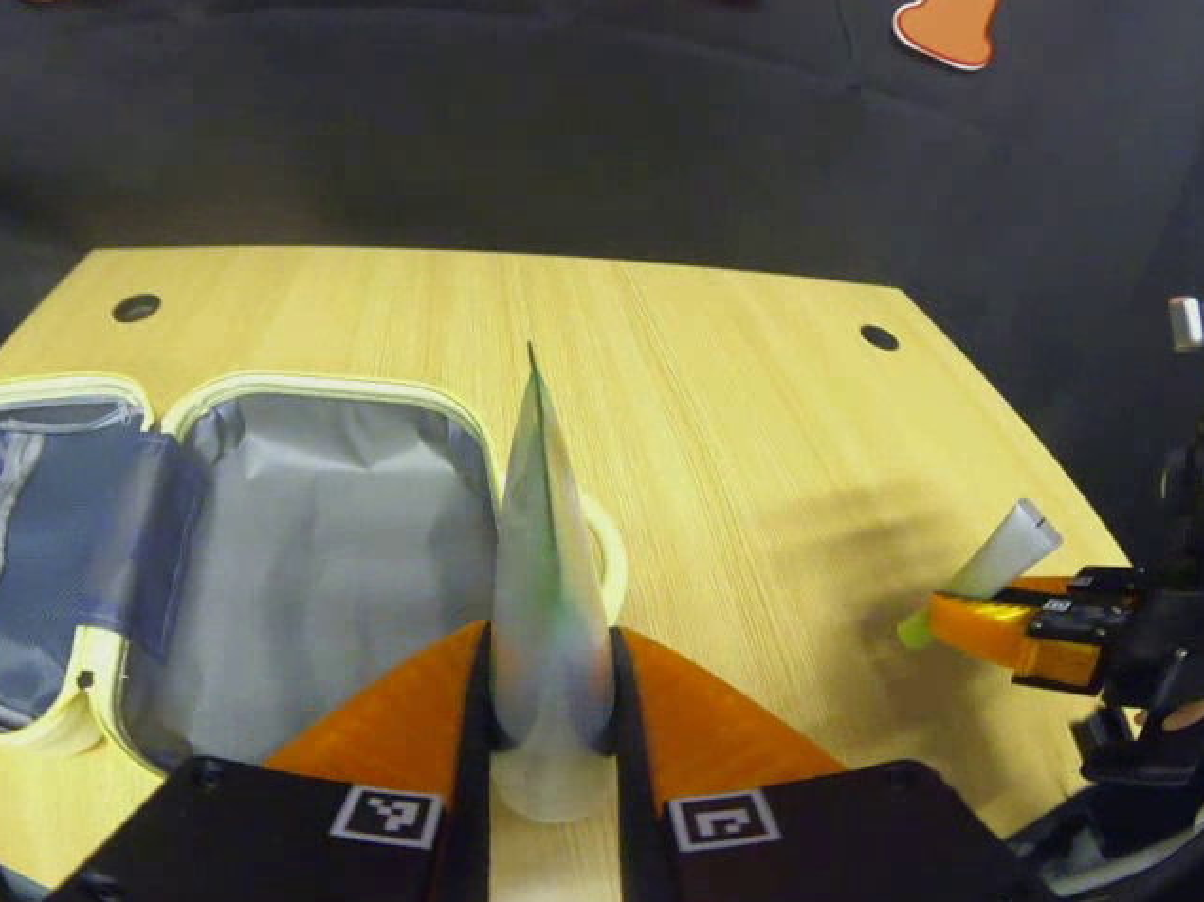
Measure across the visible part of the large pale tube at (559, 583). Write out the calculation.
Physical span ≈ 2.1 cm
Opposite edges: (495, 583), (600, 583)
Span in pixels = 600 − 495 = 105 px
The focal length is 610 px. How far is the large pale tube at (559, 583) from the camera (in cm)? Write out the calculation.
Distance from the camera = focal length × physical span ÷ span in pixels = 610 × 2.1 ÷ 105 = 12.2 cm
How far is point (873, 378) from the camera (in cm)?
60.9
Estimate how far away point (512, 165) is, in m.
0.60
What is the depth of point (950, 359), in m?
0.67
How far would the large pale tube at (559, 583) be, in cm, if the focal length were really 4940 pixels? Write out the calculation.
Distance from the camera = focal length × physical span ÷ span in pixels = 4940 × 2.1 ÷ 105 = 98.8 cm
